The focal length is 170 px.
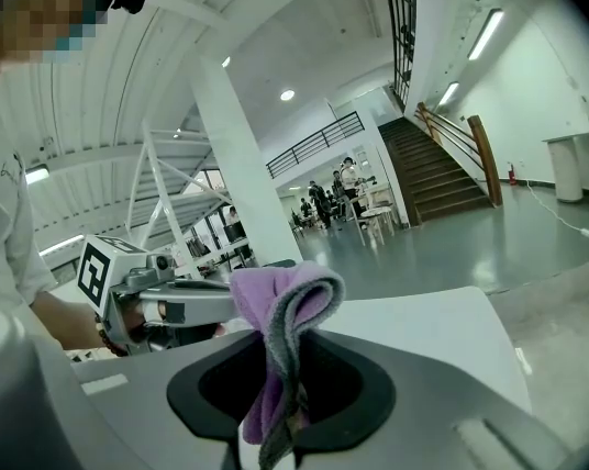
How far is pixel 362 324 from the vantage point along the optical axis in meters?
0.480

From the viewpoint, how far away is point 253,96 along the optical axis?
4.542 meters

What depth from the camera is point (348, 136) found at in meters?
5.691

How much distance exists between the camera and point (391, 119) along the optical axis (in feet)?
17.257

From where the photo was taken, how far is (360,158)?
5.573 m

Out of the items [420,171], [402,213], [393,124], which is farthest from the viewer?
[393,124]

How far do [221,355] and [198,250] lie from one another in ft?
20.941

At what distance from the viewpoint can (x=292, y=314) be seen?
0.269 feet

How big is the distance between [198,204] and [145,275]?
1320mm

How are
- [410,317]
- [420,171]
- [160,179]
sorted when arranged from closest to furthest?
[410,317]
[160,179]
[420,171]

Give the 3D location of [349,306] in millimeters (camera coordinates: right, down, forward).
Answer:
(219, 277, 594)

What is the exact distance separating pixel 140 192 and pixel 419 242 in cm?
308.9

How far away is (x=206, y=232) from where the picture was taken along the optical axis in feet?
21.000

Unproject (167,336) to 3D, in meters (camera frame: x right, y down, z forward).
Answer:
(-0.153, 0.122, 0.146)

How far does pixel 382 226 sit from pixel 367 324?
286.5 cm

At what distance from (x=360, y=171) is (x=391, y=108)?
3072 millimetres

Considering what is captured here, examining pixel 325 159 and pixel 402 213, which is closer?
pixel 402 213

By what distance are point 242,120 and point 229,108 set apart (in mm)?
143

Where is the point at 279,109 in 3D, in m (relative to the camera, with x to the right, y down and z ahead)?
(-0.516, -4.953, 5.671)

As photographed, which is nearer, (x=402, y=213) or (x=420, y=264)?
(x=420, y=264)

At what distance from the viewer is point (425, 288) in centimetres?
104.4

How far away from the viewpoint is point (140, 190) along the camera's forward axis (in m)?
1.170
